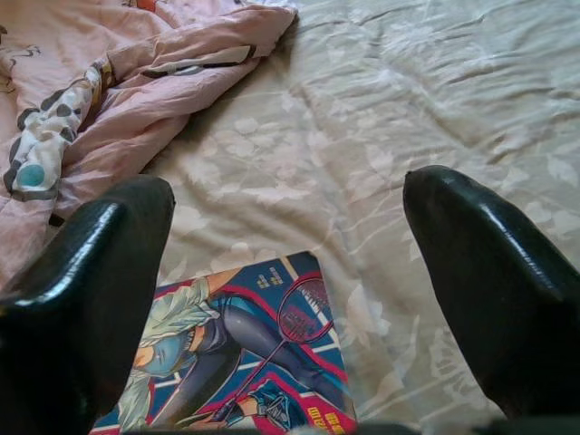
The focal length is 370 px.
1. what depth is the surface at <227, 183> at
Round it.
27 centimetres
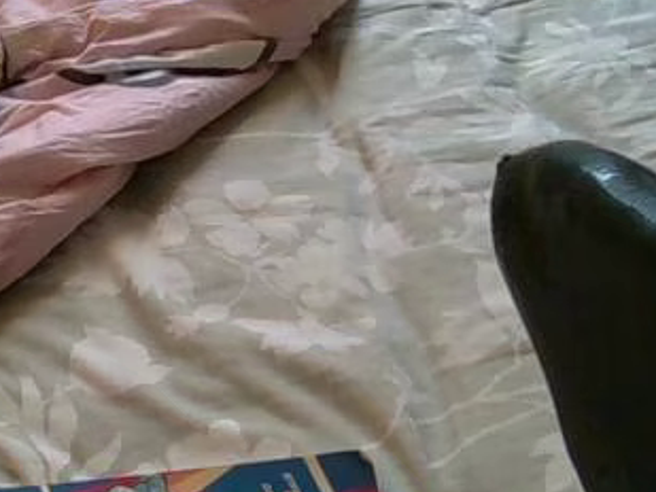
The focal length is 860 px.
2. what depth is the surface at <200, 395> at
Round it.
30 centimetres
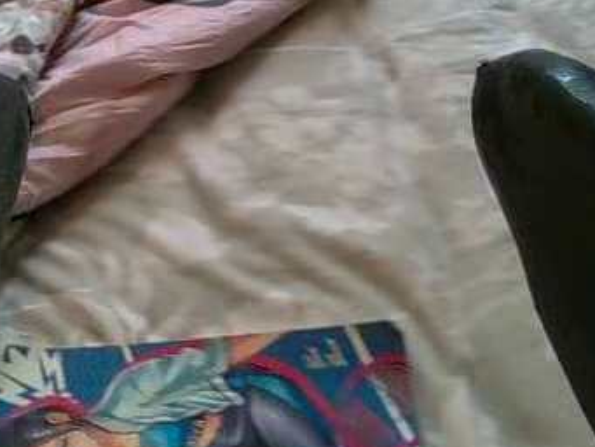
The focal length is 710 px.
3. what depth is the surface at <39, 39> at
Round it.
34 centimetres
